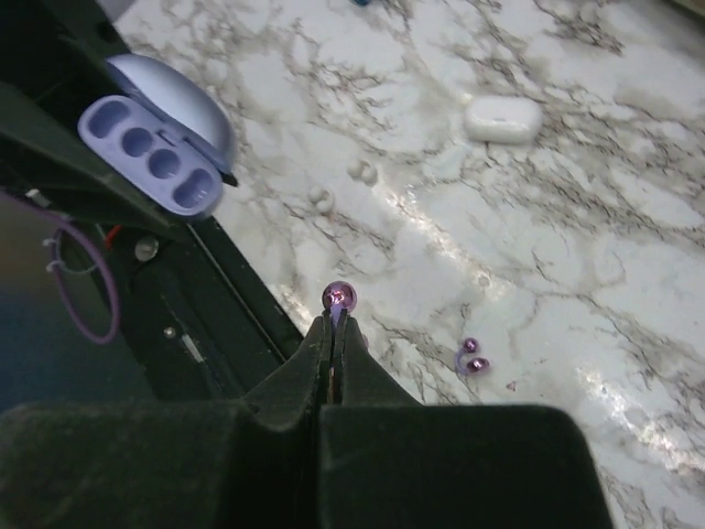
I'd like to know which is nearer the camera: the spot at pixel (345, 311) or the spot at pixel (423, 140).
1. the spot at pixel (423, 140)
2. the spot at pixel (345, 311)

2. the spot at pixel (345, 311)

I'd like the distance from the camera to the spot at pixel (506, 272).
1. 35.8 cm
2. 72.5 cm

1. 35.8 cm

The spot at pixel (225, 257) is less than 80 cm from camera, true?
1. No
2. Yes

2. Yes

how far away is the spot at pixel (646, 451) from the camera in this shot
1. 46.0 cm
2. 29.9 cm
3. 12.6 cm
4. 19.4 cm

2. 29.9 cm

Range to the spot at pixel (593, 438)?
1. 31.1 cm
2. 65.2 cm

1. 31.1 cm

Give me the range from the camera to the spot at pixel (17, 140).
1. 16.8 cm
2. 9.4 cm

1. 16.8 cm

